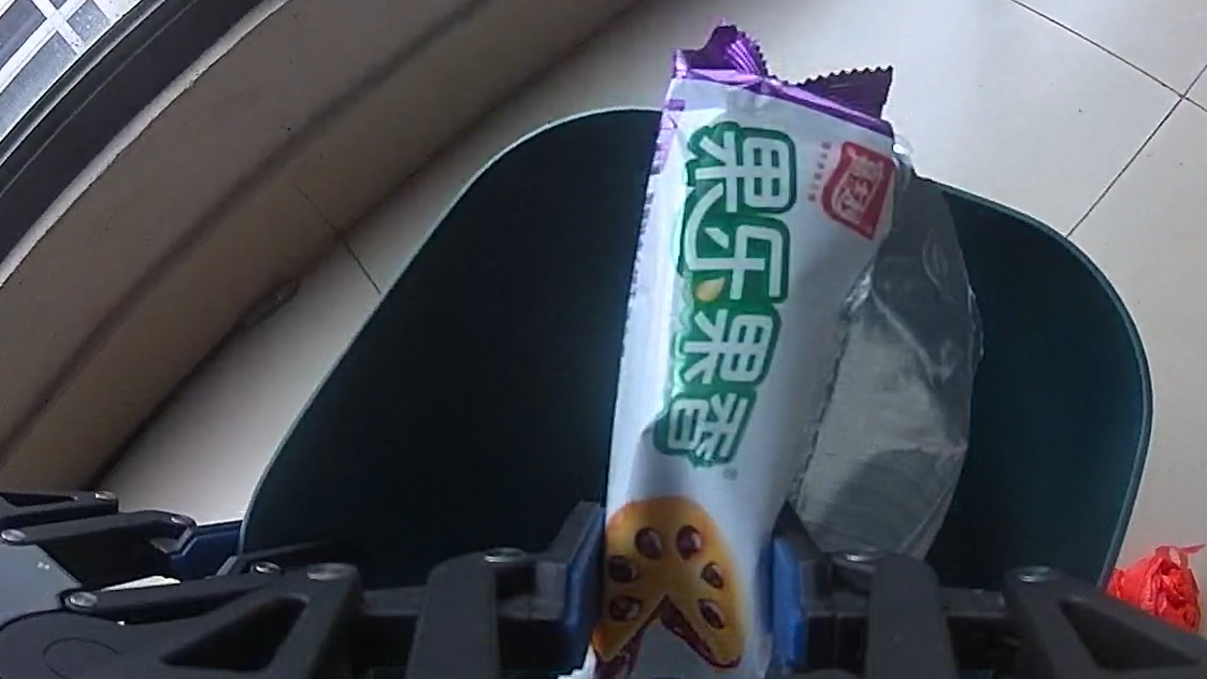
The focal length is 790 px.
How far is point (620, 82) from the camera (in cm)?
65.6
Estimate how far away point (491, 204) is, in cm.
28.0
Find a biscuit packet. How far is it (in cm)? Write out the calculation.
Position in the image: (771, 181)
Edge pixels: (619, 379), (816, 419)
Span in the image = sqrt((816 - 619)^2 + (419 - 379)^2) = 201 px
True span ≈ 3.0 cm
Distance = focal length * true span / span in the image = 790 * 3.0 / 201 = 11.8 cm
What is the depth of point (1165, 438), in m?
0.414
